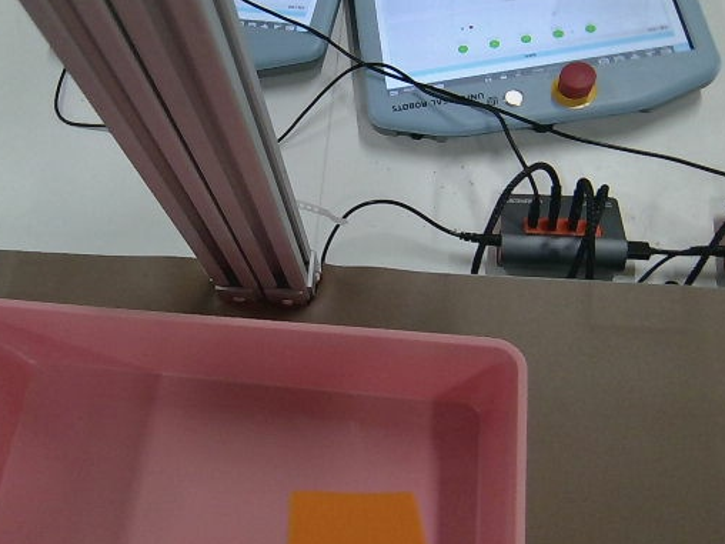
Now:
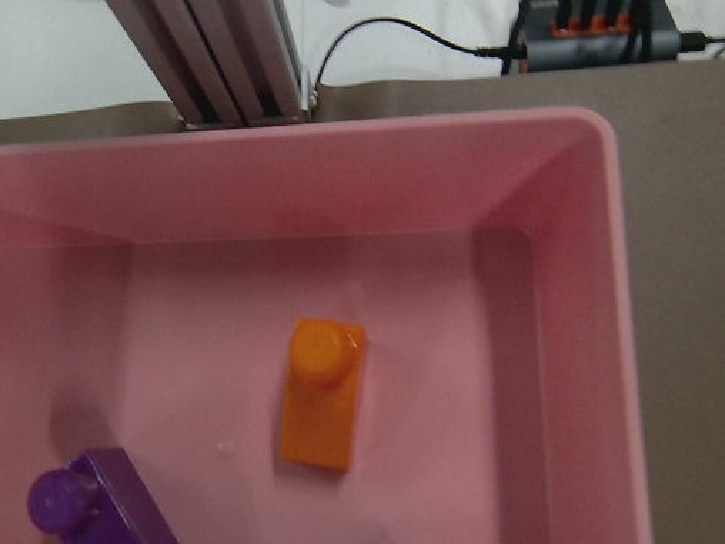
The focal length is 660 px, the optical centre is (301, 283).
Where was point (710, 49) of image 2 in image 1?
[653, 258]
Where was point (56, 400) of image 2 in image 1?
[79, 498]
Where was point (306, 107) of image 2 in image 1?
[310, 284]
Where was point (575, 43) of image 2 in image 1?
[542, 240]
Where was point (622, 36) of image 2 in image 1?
[580, 239]
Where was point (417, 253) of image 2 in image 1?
[387, 413]
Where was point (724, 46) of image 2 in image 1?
[665, 257]
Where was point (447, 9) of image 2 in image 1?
[442, 191]
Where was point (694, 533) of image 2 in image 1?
out of view
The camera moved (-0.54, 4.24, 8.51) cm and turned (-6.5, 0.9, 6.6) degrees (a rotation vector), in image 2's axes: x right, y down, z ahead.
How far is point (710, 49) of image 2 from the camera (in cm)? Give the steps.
Same point in image 1: (653, 258)
Lens distortion: small
Without the rotation = (653, 258) rotated by (6.5, -0.9, -6.6) degrees = (635, 143)
Parallax in y = 143 − 49 = 94 px
Pixels from centre = 143 − 283 = -140 px
Depth = (focal length × move down − pixels from centre × move ahead) / parallax = (660 × 4.24 − (-140) × 8.51) / 94 = (2798.4 − (-1191.4)) / 94 = 3989.8 / 94 = 42.4 cm
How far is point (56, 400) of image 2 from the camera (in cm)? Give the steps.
Same point in image 1: (79, 498)
Lens distortion: small
Without the rotation = (79, 498) rotated by (6.5, -0.9, -6.6) degrees = (96, 443)
Parallax in y = 443 − 400 = 43 px
Pixels from centre = 443 − 283 = 160 px
Depth = (focal length × move down − pixels from centre × move ahead) / parallax = (660 × 4.24 − 160 × 8.51) / 43 = (2798.4 − 1361.6) / 43 = 1436.8 / 43 = 33.4 cm
